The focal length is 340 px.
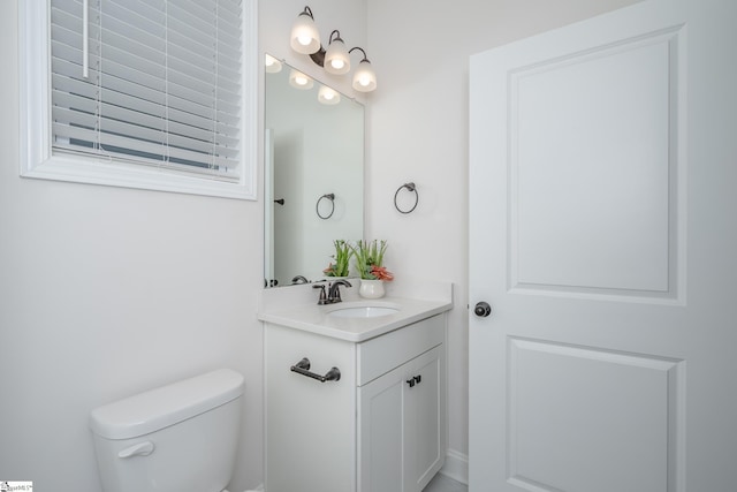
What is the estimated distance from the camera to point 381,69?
6.76 feet

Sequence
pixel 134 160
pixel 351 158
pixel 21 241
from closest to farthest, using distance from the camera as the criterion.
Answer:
pixel 21 241, pixel 134 160, pixel 351 158

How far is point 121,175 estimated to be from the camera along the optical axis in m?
1.09

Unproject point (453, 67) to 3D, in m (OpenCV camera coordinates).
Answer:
(0.44, -0.94, 1.78)

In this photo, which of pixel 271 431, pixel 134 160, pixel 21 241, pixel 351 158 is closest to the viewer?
pixel 21 241

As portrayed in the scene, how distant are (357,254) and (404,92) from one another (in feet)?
3.18

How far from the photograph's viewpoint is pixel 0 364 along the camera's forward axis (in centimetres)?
89

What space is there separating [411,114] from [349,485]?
178cm

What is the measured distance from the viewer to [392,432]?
1.36 m

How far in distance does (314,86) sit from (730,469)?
7.13ft

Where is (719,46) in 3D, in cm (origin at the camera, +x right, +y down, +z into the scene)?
(106, -60, 102)

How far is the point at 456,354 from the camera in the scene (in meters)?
1.76

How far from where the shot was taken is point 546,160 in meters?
1.28

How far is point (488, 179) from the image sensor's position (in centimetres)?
139

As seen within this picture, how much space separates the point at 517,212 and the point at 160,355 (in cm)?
142

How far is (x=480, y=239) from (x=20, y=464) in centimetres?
161

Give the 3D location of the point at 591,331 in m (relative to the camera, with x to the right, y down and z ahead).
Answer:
(0.80, 0.30, 1.21)

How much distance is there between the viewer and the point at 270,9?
1.54 meters

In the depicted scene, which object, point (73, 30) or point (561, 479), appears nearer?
point (73, 30)

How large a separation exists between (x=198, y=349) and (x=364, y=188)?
1.27m

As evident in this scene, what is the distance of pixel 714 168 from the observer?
1029 millimetres

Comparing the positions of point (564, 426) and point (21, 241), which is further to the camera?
point (564, 426)

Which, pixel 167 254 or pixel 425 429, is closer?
pixel 167 254
